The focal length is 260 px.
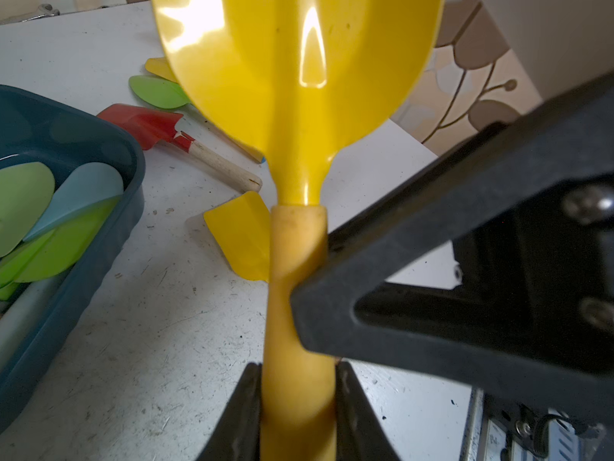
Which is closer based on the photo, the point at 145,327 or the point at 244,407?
the point at 244,407

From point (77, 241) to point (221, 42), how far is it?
20.1cm

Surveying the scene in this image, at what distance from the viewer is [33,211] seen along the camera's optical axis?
212 mm

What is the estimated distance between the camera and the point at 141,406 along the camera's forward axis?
0.19 m

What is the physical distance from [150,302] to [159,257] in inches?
1.66

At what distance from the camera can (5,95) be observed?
20.6 centimetres

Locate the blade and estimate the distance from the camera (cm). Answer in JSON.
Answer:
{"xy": [290, 80], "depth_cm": 8.4}

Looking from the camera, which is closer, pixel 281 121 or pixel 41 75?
pixel 281 121

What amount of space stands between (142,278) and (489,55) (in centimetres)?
58.8

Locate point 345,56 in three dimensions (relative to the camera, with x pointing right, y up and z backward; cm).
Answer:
(1.3, 5.5, -8.7)

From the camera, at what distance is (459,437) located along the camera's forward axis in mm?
266

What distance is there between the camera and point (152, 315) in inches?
8.82

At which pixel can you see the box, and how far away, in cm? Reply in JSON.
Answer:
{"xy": [131, 160], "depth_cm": 23.0}

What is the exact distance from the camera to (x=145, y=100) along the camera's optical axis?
32.1 cm

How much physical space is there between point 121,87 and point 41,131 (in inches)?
5.17

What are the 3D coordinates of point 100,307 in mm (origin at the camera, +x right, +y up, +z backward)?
(-177, -61, -214)

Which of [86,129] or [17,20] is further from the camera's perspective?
[17,20]

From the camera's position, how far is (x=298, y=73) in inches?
3.29

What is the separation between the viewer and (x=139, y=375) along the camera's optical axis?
0.663 feet
